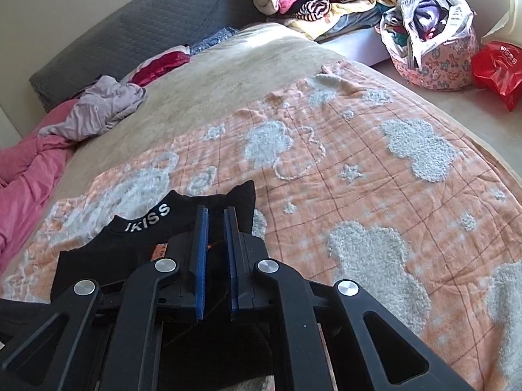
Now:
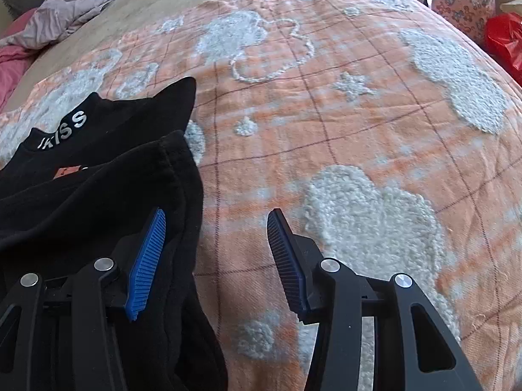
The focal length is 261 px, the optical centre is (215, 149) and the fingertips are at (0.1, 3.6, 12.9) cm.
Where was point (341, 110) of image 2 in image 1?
[344, 190]
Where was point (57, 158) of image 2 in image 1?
[147, 237]
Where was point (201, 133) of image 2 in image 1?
[262, 215]
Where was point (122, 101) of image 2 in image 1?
[198, 197]
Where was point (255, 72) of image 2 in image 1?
[290, 172]
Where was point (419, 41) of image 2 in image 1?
[394, 129]
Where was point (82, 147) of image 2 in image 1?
[172, 229]
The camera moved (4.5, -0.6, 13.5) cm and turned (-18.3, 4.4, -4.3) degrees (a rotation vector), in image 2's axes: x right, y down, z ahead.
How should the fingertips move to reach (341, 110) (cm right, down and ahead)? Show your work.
Same point in image 1: (344, 190)
Lens distortion: too large to triangulate
Estimated depth: about 17.4 cm
Right of the camera: about 9.3 cm
Down from the camera: about -2.9 cm
From the fingertips = (right, down, depth) - fingertips = (9.3, -2.9, 17.4) - (0.1, 3.6, 12.9) = (9.2, -6.5, 4.5) cm
If I closed now, would that point be between the fingertips? no
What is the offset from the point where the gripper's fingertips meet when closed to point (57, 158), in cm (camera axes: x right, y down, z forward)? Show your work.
Same point in image 1: (147, 237)
Lens distortion: too large to triangulate
Estimated depth: about 26.2 cm
Right of the camera: about -18.2 cm
Down from the camera: about 1.0 cm
From the fingertips = (right, down, depth) - fingertips = (-18.2, 1.0, 26.2) - (0.1, 3.6, 12.9) = (-18.3, -2.6, 13.3) cm
If I closed now, would that point be between the fingertips? no
